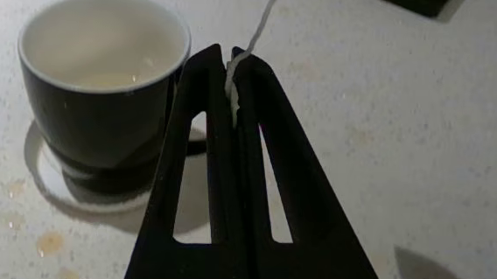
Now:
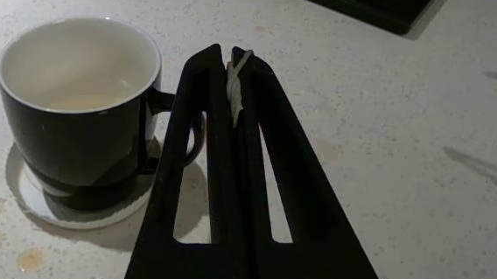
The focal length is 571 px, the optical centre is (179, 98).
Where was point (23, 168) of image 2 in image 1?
[42, 148]
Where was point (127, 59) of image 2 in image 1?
[153, 36]
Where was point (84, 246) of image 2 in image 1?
[106, 230]
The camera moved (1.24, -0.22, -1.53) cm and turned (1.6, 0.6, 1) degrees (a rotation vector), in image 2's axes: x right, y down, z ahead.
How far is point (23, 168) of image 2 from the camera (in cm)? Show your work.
Match in image 1: (42, 148)
Lens distortion: small
With the camera's turn undone = (42, 148) rotated by (-1.6, -0.6, -1) degrees = (36, 167)
Disparity in x = 36 - 23 = 13 px
Pixels from centre = 36 - 179 = -143 px
Depth = (focal length · move right - pixels from centre · move ahead) / disparity = (571 · 1.24 - (-143) · (-1.53)) / 13 = (708.04 - 218.79) / 13 = 489.25 / 13 = 37.6 cm
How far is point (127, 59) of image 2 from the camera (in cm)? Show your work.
Match in image 1: (153, 36)
Lens distortion: small
With the camera's turn undone = (153, 36) rotated by (-1.6, -0.6, -1) degrees = (146, 53)
Disparity in x = 146 - 127 = 19 px
Pixels from centre = 146 - 179 = -33 px
Depth = (focal length · move right - pixels from centre · move ahead) / disparity = (571 · 1.24 - (-33) · (-1.53)) / 19 = (708.04 - 50.49) / 19 = 657.55 / 19 = 34.6 cm
